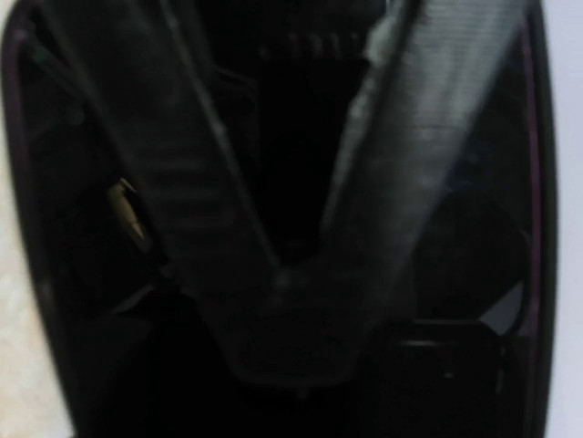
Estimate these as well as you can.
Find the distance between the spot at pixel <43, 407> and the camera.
around 18.3 cm
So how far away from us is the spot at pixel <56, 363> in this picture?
around 19.3 cm
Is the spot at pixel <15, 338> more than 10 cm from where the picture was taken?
yes
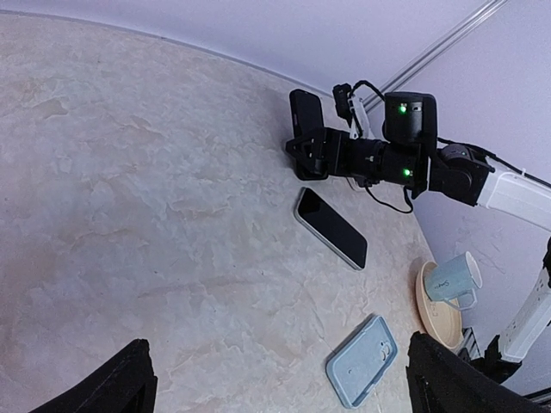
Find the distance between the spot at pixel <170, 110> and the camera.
around 37.2 cm
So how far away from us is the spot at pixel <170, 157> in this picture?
around 33.8 cm
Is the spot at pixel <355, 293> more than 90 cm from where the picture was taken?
no
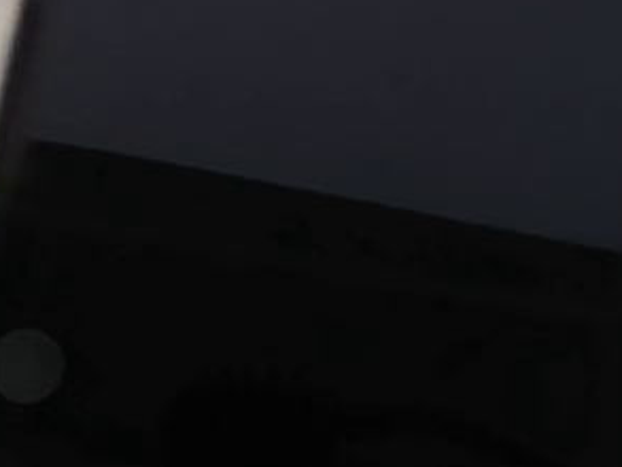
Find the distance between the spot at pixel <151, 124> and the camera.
around 12.2 cm
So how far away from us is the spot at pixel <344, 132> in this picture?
around 12.2 cm
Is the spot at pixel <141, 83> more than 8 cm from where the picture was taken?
yes
